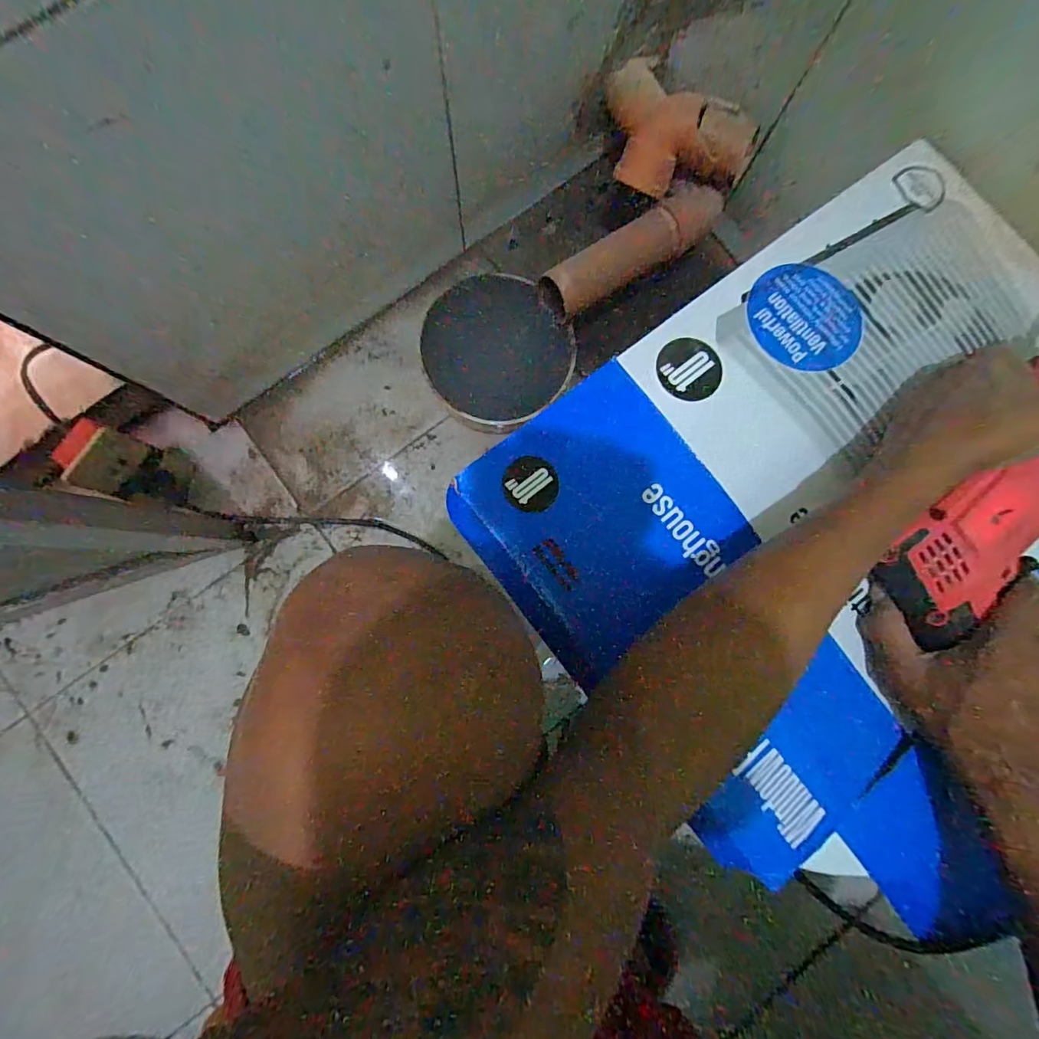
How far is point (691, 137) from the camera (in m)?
0.50
